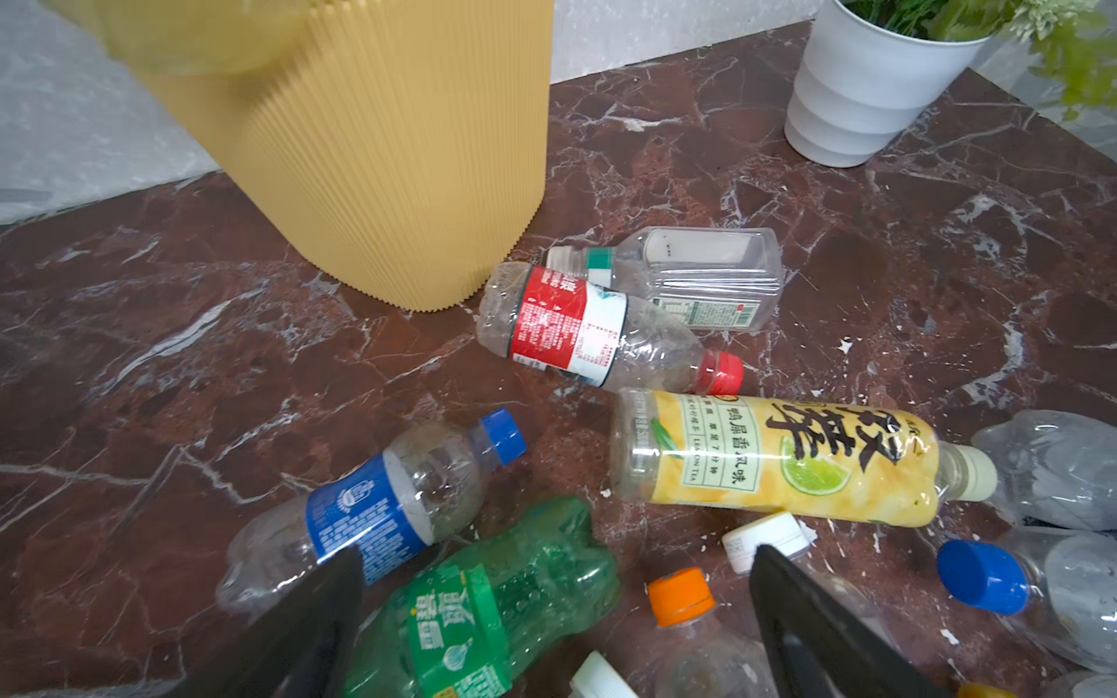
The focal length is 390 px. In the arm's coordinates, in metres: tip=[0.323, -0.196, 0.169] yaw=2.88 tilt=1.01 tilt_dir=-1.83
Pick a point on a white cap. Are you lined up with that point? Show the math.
White cap: pixel (777, 529)
Going straight down, the gripper lands at: (554, 586)
Error right in the picture ≈ 0.116 m
Error up in the picture ≈ 0.022 m
Picture right, in the arm's axes = (cos(yaw), sin(yaw)) = (cos(2.88), sin(2.88)) = (-0.966, 0.259)
Picture up, in the arm's axes = (-sin(yaw), cos(yaw)) = (-0.259, -0.966)
Move = error right × picture right + error up × picture up = 0.116 × (-0.966, 0.259) + 0.022 × (-0.259, -0.966) = (-0.118, 0.009) m
New position = tip + move = (0.323, -0.196) + (-0.118, 0.009) = (0.205, -0.187) m
Distance to move = √((-0.118)² + 0.009²) = 0.118 m
Lined up (within 0.02 m)? 0.118 ≥ 0.02, so no
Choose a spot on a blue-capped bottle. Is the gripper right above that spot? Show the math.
Blue-capped bottle: pixel (413, 495)
Going straight down, the gripper lands at: (554, 586)
Error right in the picture ≈ -0.072 m
Error up in the picture ≈ 0.038 m
Picture right, in the arm's axes = (cos(yaw), sin(yaw)) = (cos(2.88), sin(2.88)) = (-0.966, 0.259)
Picture up, in the arm's axes = (-sin(yaw), cos(yaw)) = (-0.259, -0.966)
Move = error right × picture right + error up × picture up = -0.072 × (-0.966, 0.259) + 0.038 × (-0.259, -0.966) = (0.060, -0.055) m
New position = tip + move = (0.323, -0.196) + (0.060, -0.055) = (0.383, -0.251) m
Distance to move = √(0.060² + (-0.055)²) = 0.081 m
Lined up (within 0.02 m)? 0.081 ≥ 0.02, so no
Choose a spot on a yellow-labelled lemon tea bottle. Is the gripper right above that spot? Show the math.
Yellow-labelled lemon tea bottle: pixel (835, 461)
Going straight down, the gripper lands at: (554, 586)
Error right in the picture ≈ 0.149 m
Error up in the picture ≈ 0.051 m
Picture right, in the arm's axes = (cos(yaw), sin(yaw)) = (cos(2.88), sin(2.88)) = (-0.966, 0.259)
Picture up, in the arm's axes = (-sin(yaw), cos(yaw)) = (-0.259, -0.966)
Move = error right × picture right + error up × picture up = 0.149 × (-0.966, 0.259) + 0.051 × (-0.259, -0.966) = (-0.157, -0.011) m
New position = tip + move = (0.323, -0.196) + (-0.157, -0.011) = (0.166, -0.207) m
Distance to move = √((-0.157)² + (-0.011)²) = 0.157 m
Lined up (within 0.02 m)? 0.157 ≥ 0.02, so no
